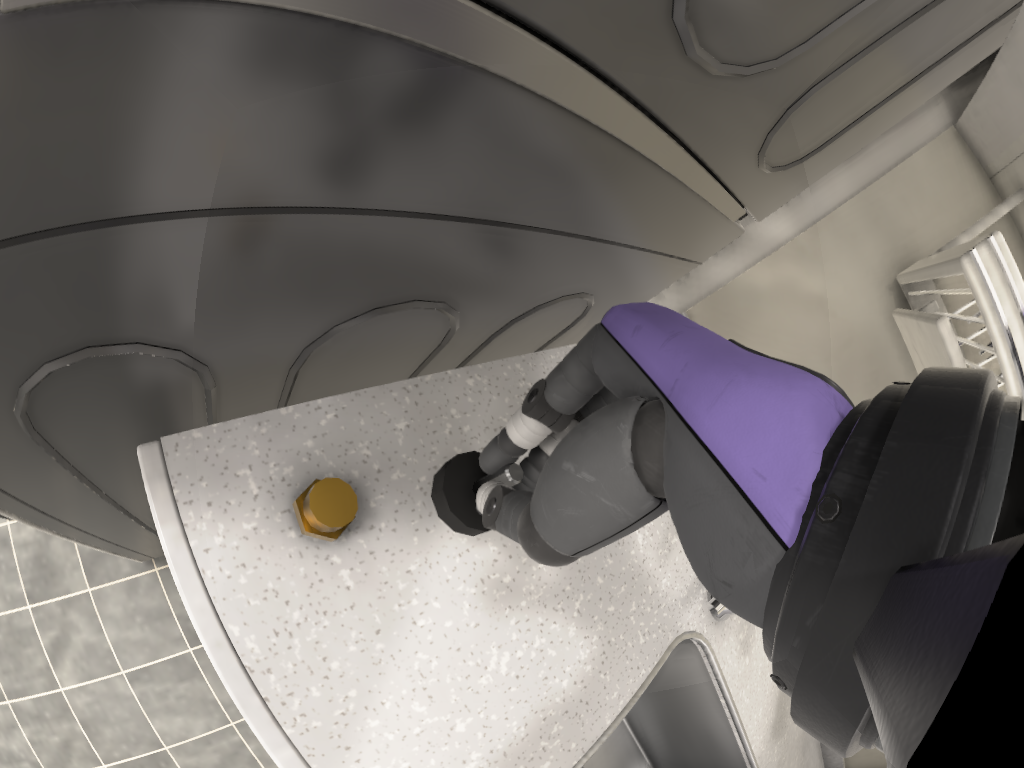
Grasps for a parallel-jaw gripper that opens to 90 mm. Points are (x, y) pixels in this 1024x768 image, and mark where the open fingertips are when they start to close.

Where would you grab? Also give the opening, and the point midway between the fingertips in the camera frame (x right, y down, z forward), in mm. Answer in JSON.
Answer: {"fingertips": [[288, 473], [354, 550]], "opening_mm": 51, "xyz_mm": [-96, 64, 181]}

